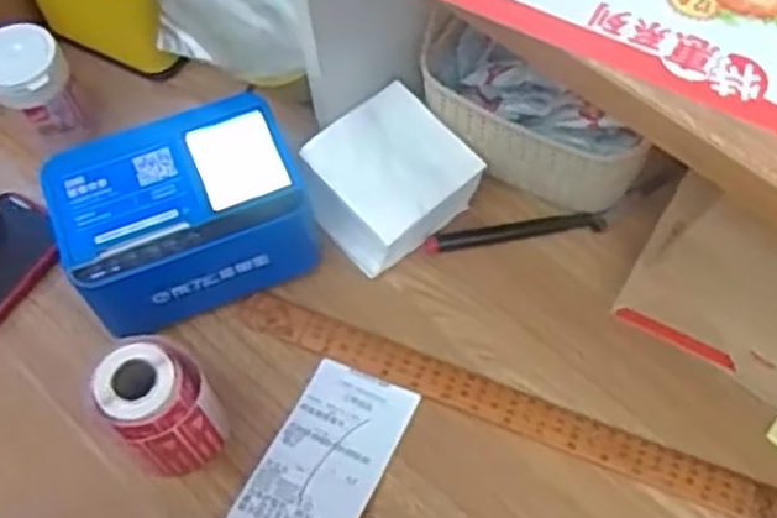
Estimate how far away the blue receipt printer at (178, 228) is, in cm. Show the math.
Edges: (59, 260), (301, 177)
Real span ≈ 19.0 cm
Apparent span = √((301 - 59)² + (260 - 177)²) = 256 px
Focal length ≈ 890 px
Depth = focal length · real span / apparent span = 890 · 19.0 / 256 = 66.1 cm
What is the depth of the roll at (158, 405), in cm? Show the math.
Edges: (114, 348), (209, 462)
Real span ≈ 10.1 cm
Apparent span = √((209 - 114)² + (462 - 348)²) = 148 px
Depth = focal length · real span / apparent span = 890 · 10.1 / 148 = 60.7 cm
